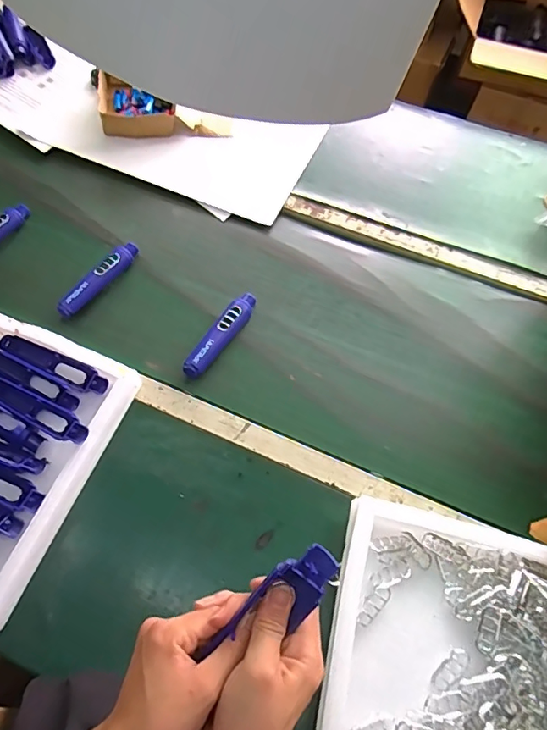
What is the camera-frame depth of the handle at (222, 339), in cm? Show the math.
Opposite edges: (253, 295), (185, 376)
Physical size across the line of sight ~ 16.4 cm
Size in pixels = sqrt((253 - 185)**2 + (376 - 295)**2) = 106 px
Focal length ~ 500 px
Depth = focal length * physical size / size in pixels = 500 * 16.4 / 106 = 77.4 cm
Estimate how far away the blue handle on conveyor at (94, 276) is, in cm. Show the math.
Opposite edges: (59, 314), (135, 245)
Physical size across the line of sight ~ 16.7 cm
Size in pixels = sqrt((135 - 59)**2 + (314 - 245)**2) = 103 px
Depth = focal length * physical size / size in pixels = 500 * 16.7 / 103 = 81.1 cm
